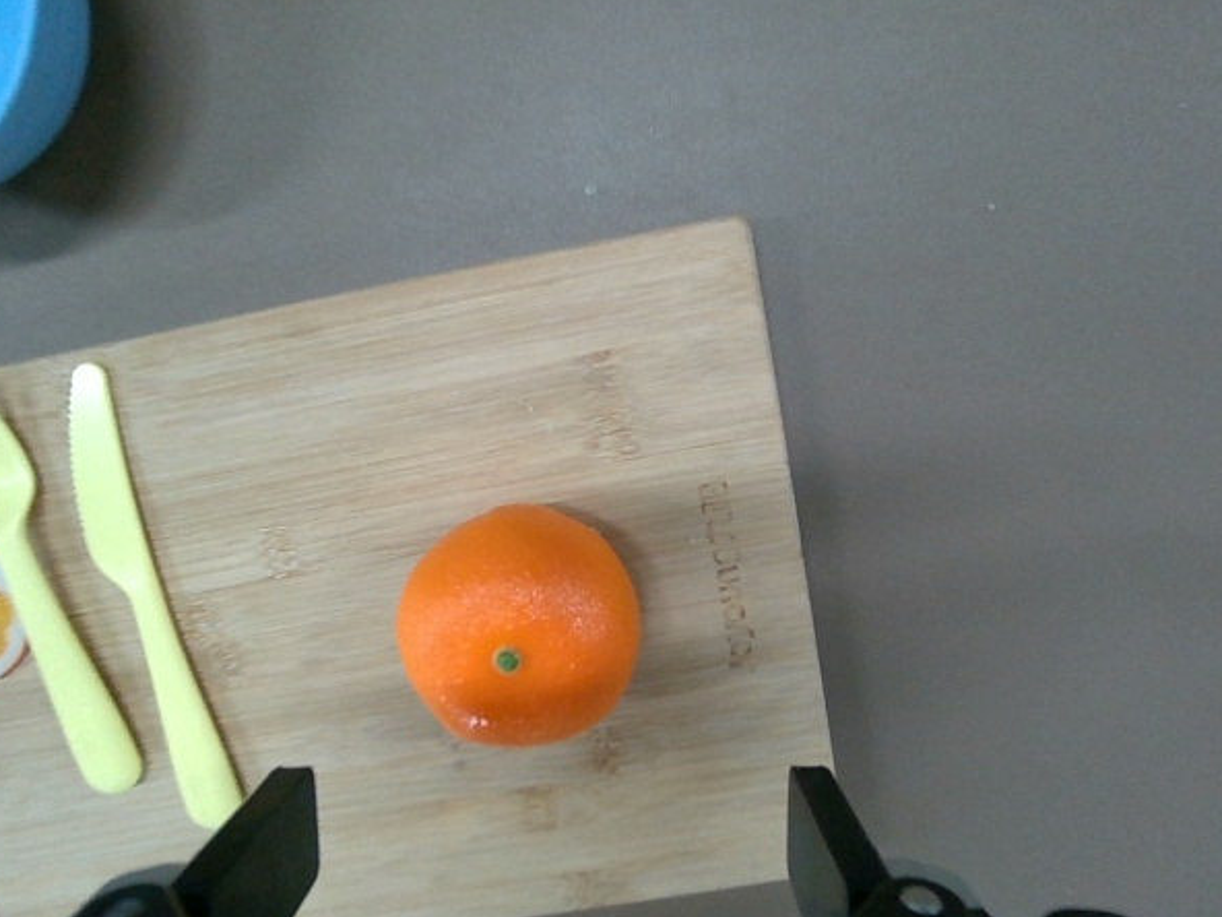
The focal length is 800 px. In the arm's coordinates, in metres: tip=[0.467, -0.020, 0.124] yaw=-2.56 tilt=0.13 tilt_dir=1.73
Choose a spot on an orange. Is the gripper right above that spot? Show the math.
Orange: pixel (519, 616)
Where the gripper would land: (581, 648)
Gap right in the picture ≈ -0.017 m
Gap up in the picture ≈ 0.011 m
Picture right, in the arm's axes = (cos(yaw), sin(yaw)) = (cos(-2.56), sin(-2.56)) = (-0.836, -0.549)
Picture up, in the arm's axes = (-sin(yaw), cos(yaw)) = (0.549, -0.836)
Move = gap right * picture right + gap up * picture up = -0.017 * (-0.836, -0.549) + 0.011 * (0.549, -0.836) = (0.020, 0.000) m
New position = tip + move = (0.467, -0.020) + (0.020, 0.000) = (0.487, -0.020) m
Distance to move = sqrt(0.020^2 + 0.000^2) = 0.02000 m
Lined up (within 0.02 m)? 0.02000 >= 0.02, so no
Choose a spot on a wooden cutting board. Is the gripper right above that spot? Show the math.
Wooden cutting board: pixel (312, 440)
Where the gripper would land: (581, 648)
Gap right in the picture ≈ -0.095 m
Gap up in the picture ≈ 0.054 m
Picture right, in the arm's axes = (cos(yaw), sin(yaw)) = (cos(-2.56), sin(-2.56)) = (-0.836, -0.549)
Picture up, in the arm's axes = (-sin(yaw), cos(yaw)) = (0.549, -0.836)
Move = gap right * picture right + gap up * picture up = -0.095 * (-0.836, -0.549) + 0.054 * (0.549, -0.836) = (0.109, 0.007) m
New position = tip + move = (0.467, -0.020) + (0.109, 0.007) = (0.576, -0.013) m
Distance to move = sqrt(0.109^2 + 0.007^2) = 0.109 m
Lined up (within 0.02 m)? 0.109 >= 0.02, so no
